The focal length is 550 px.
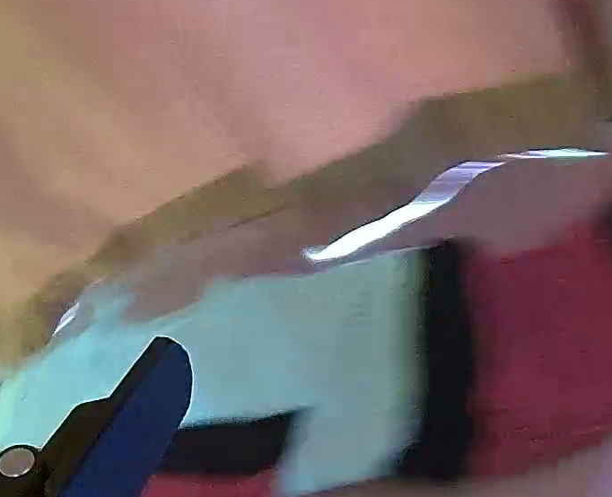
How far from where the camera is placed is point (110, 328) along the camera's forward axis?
0.591 meters

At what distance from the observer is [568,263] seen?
28.3cm

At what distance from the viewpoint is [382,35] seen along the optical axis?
33.8cm

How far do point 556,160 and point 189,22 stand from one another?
26.6 centimetres

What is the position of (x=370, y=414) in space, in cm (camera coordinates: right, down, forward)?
(3.3, 9.3, 30.2)

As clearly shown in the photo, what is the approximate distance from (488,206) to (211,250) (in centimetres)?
29.2

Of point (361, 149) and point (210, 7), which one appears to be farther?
point (361, 149)

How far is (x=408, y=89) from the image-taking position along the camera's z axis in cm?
36.4

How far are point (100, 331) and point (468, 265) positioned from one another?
1.443 feet

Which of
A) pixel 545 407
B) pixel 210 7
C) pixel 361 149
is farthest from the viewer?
pixel 361 149

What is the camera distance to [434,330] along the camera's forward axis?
0.313m

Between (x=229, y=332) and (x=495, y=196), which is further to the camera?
(x=229, y=332)

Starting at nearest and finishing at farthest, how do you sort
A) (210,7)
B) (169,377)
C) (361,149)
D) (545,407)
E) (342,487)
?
(169,377) < (545,407) < (342,487) < (210,7) < (361,149)

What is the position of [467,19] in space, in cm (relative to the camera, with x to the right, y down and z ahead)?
(9.5, -13.9, 30.6)

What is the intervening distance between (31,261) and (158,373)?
1.922 ft

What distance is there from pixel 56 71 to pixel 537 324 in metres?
0.427

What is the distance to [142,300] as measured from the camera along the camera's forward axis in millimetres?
583

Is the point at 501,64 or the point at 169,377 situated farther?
the point at 501,64

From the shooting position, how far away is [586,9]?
0.290 meters

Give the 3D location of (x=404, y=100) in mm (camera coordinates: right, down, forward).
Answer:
(67, -103, 371)

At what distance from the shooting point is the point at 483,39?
31.2cm

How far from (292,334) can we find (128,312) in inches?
10.69

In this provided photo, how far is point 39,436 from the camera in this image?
0.534m
